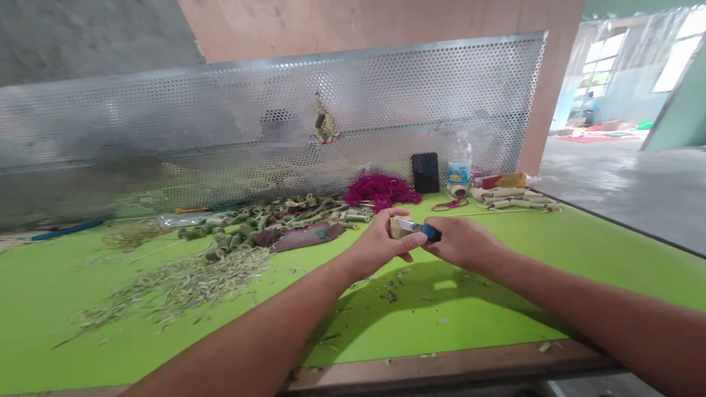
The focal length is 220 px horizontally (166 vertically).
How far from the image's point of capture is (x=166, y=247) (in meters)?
0.62

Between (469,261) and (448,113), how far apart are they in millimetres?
601

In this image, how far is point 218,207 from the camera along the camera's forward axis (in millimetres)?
829

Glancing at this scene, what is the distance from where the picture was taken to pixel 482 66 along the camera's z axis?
553 mm

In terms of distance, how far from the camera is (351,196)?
0.66 metres

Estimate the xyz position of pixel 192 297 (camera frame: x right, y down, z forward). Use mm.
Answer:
(-266, 220, 389)

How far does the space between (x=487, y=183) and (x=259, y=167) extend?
1041 millimetres

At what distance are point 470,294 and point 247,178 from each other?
1.04 metres

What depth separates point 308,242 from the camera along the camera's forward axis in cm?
51.1

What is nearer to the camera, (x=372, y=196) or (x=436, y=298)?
(x=436, y=298)

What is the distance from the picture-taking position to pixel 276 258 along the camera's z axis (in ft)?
1.53

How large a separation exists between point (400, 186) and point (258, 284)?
47.8cm

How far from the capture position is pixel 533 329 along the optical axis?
219 mm

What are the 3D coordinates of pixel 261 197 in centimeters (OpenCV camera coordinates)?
(-32.6, -0.6, 82.5)

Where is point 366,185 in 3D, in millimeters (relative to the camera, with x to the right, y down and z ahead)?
(43, -53, 658)

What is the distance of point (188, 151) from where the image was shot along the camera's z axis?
155.5 centimetres

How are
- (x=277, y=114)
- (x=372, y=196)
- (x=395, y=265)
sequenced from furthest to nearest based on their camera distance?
(x=277, y=114)
(x=372, y=196)
(x=395, y=265)

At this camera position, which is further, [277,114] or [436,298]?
[277,114]

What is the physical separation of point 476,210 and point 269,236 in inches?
20.57

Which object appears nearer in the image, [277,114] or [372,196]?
[372,196]

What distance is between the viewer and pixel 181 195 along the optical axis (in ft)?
2.91

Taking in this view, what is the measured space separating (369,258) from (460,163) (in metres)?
0.52

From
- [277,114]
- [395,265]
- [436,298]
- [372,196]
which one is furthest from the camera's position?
[277,114]
